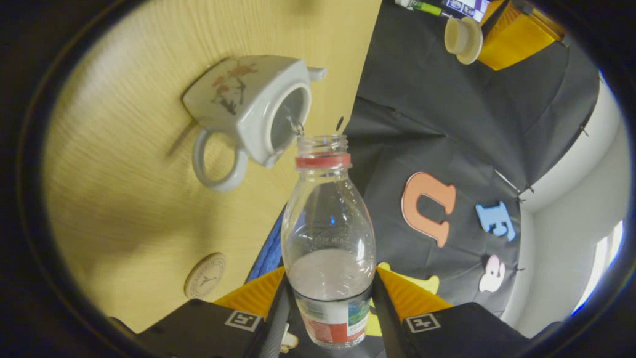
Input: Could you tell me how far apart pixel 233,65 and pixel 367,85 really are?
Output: 0.997m
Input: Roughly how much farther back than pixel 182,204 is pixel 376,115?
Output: 0.834m
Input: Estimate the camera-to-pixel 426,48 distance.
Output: 0.595m
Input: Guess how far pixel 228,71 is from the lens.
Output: 0.097m
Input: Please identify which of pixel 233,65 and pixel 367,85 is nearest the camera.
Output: pixel 233,65
